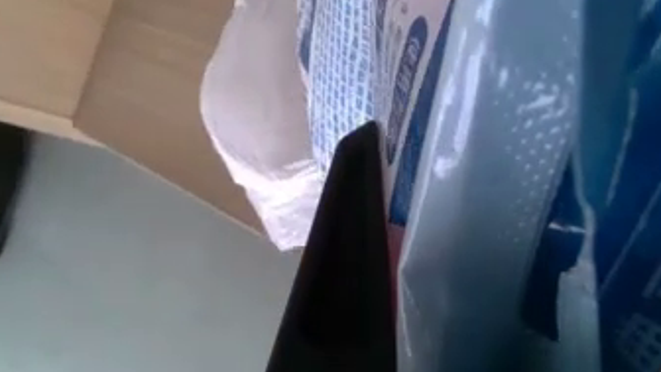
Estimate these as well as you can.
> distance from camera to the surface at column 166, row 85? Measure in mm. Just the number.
622
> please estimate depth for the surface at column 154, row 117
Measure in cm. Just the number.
62.3
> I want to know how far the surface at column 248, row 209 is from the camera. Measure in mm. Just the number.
519
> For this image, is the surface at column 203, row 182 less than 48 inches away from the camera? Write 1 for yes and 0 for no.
1
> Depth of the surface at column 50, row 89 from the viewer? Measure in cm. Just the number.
67.8
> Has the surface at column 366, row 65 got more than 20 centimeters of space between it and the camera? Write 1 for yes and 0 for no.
0
